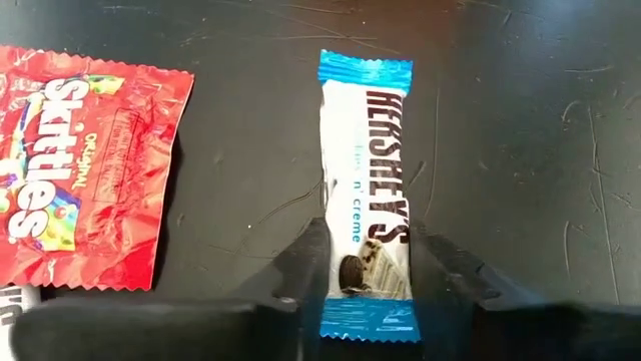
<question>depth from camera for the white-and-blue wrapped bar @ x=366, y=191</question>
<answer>Close to 9.9 centimetres.</answer>
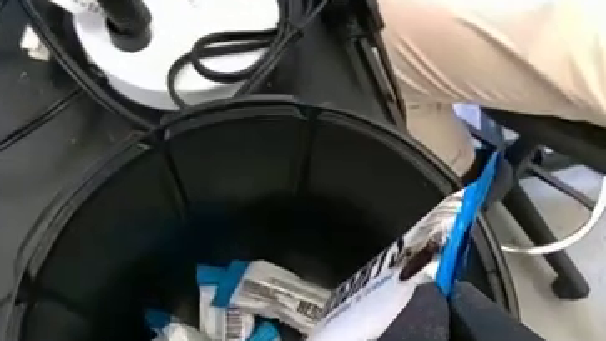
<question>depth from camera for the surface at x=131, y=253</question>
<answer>Close to 23.8 centimetres.</answer>
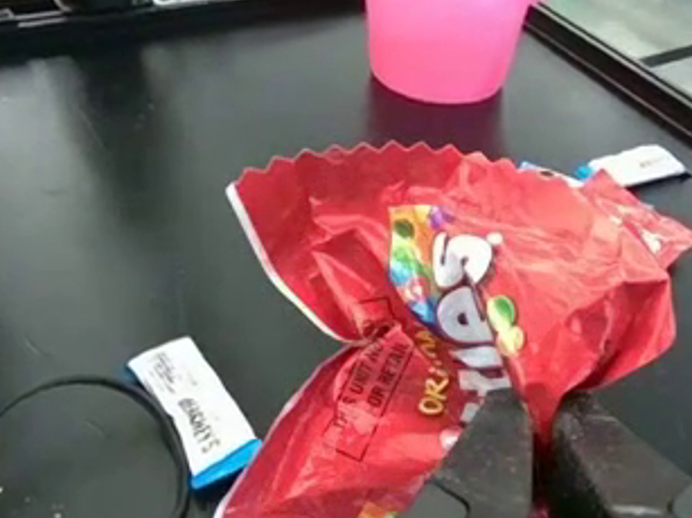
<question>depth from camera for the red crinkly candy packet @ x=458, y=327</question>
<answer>Close to 10.4 centimetres.</answer>
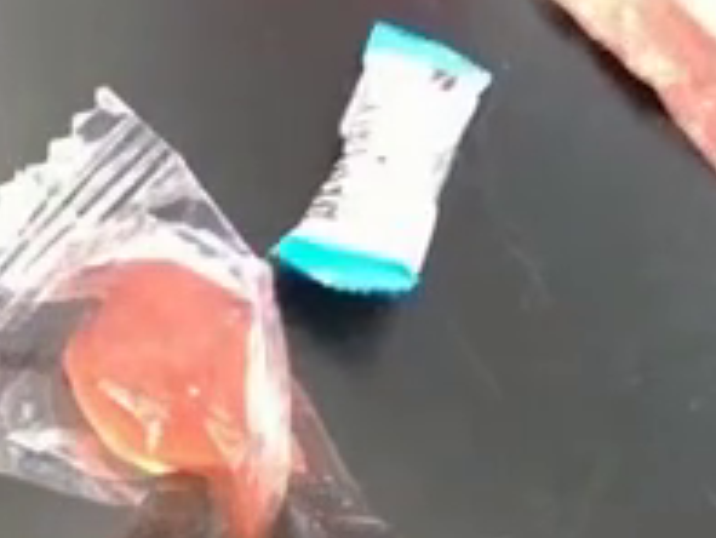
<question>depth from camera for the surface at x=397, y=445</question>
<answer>Close to 26.7 centimetres.</answer>
